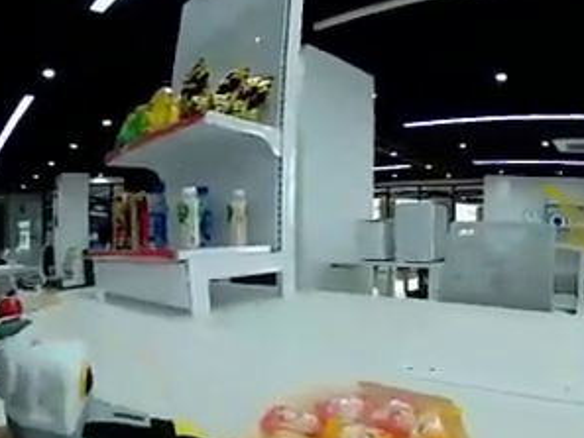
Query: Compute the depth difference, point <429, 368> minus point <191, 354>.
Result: -0.4 ft
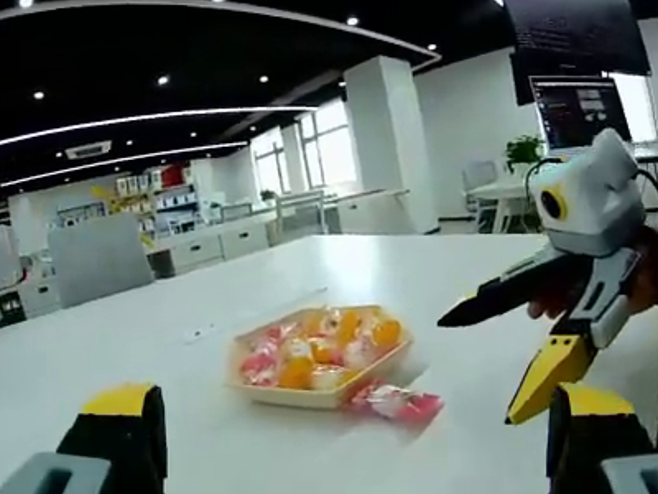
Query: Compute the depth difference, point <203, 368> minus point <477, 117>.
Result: -13.4 ft
